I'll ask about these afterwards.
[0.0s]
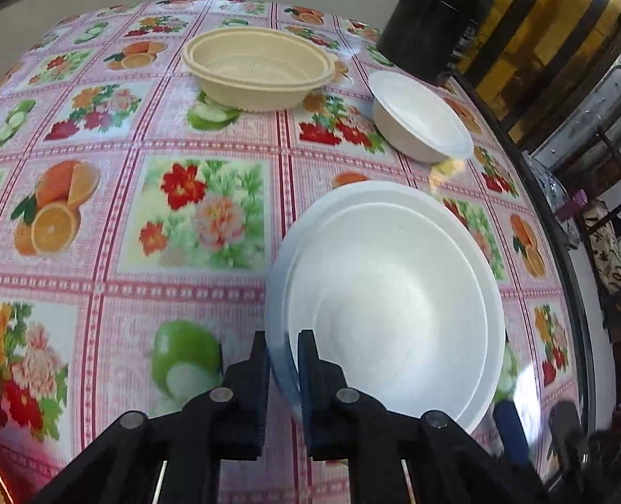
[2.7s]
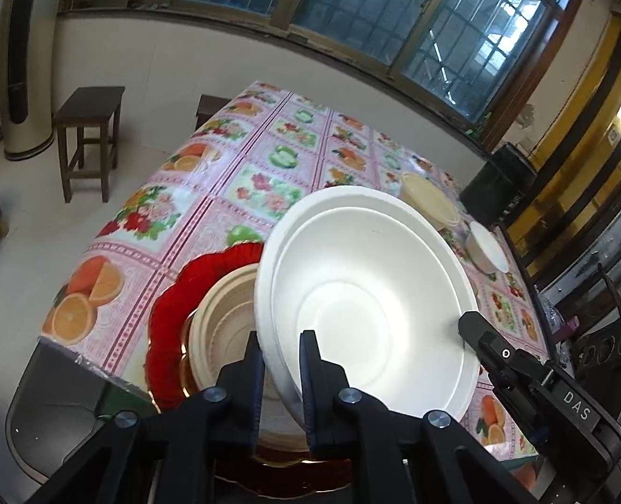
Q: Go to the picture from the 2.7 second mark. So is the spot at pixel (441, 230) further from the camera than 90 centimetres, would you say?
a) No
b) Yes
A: a
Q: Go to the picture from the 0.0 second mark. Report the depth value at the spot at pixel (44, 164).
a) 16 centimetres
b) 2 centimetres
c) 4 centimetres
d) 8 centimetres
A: a
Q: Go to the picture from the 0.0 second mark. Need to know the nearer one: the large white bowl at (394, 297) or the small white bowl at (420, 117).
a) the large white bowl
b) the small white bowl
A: a
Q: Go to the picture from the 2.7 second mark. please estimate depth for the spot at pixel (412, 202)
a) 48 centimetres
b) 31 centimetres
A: a
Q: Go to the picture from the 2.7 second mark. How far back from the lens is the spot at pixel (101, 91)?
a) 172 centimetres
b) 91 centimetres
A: b
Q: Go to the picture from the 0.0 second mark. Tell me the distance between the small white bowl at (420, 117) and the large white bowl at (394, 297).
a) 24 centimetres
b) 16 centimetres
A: a
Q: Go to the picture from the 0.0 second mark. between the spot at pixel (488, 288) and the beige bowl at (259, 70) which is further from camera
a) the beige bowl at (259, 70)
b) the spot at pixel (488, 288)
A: a
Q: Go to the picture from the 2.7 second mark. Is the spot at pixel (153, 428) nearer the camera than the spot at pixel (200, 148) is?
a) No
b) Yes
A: b
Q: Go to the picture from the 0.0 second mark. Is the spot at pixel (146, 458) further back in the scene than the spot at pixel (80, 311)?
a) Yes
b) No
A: b
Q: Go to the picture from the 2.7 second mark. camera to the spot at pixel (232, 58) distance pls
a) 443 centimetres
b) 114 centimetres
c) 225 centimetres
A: b
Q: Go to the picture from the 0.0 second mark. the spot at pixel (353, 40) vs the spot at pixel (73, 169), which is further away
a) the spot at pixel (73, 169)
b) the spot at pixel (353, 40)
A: b
